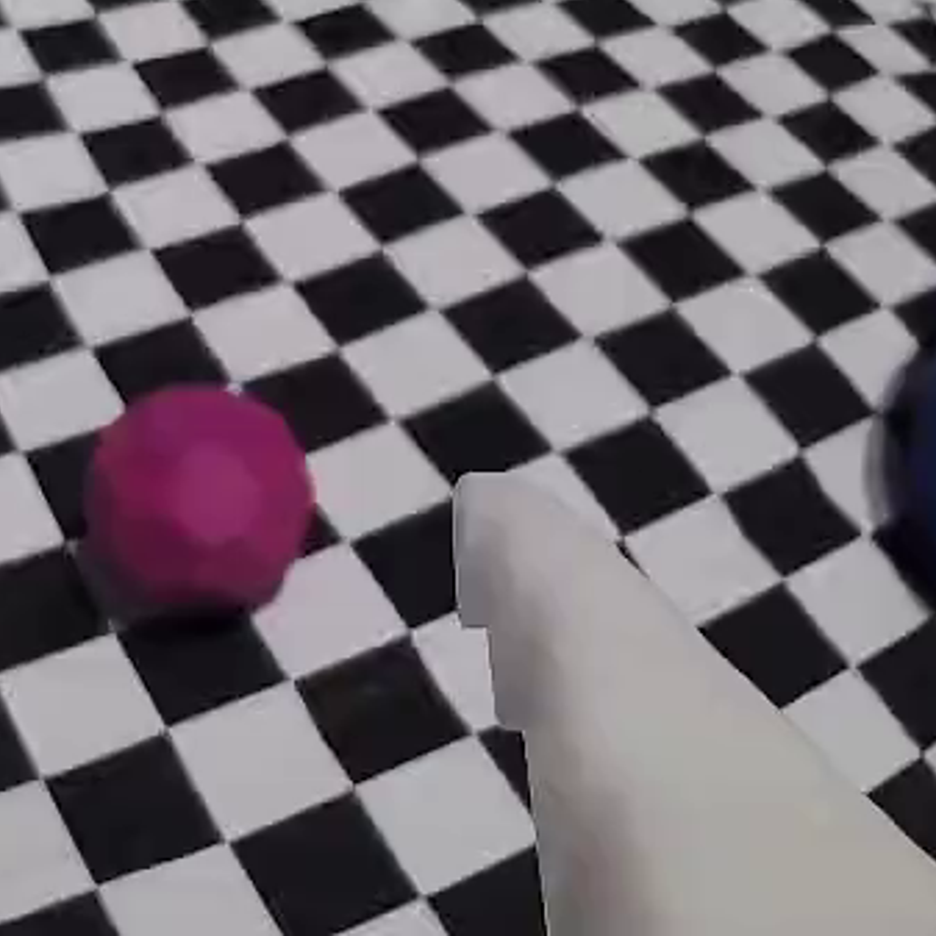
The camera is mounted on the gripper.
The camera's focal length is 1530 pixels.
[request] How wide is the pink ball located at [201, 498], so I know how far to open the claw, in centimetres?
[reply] Just about 3.3 centimetres.
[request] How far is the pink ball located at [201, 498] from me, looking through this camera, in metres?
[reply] Its depth is about 0.210 metres.
